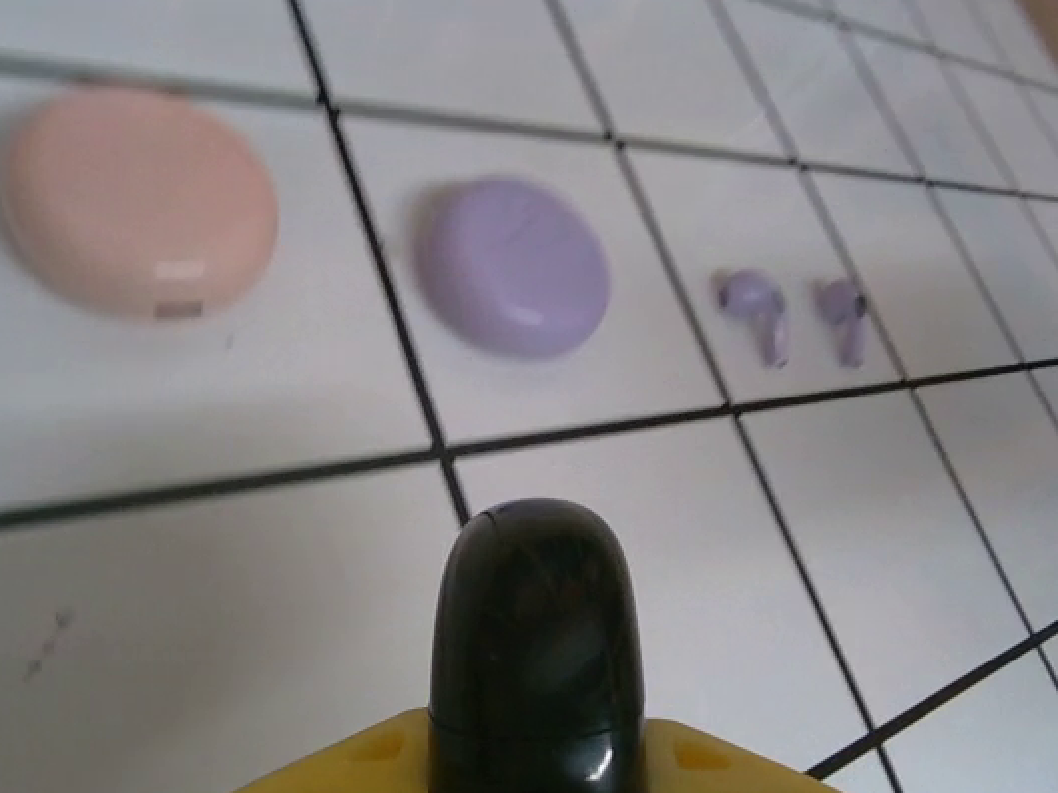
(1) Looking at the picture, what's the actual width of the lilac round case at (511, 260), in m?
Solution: approx. 0.048 metres
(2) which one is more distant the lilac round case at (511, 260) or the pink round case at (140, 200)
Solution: the lilac round case
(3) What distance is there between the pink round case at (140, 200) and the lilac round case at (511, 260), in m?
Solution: approx. 0.079 metres
